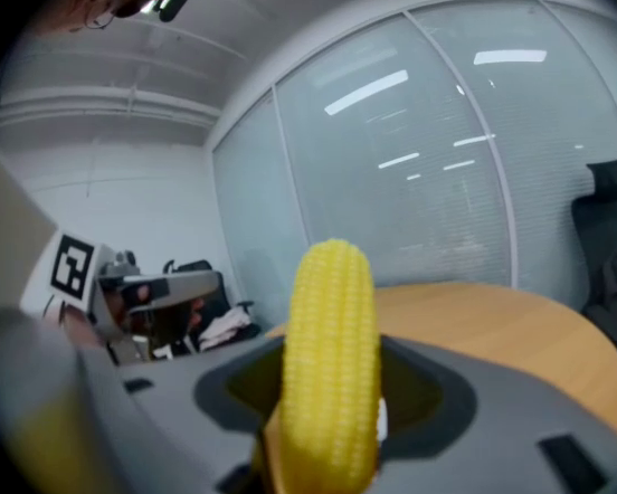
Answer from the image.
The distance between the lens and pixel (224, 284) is 1.7 m.
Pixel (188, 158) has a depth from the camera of 1.8 m.
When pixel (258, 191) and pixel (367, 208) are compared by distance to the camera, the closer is pixel (367, 208).
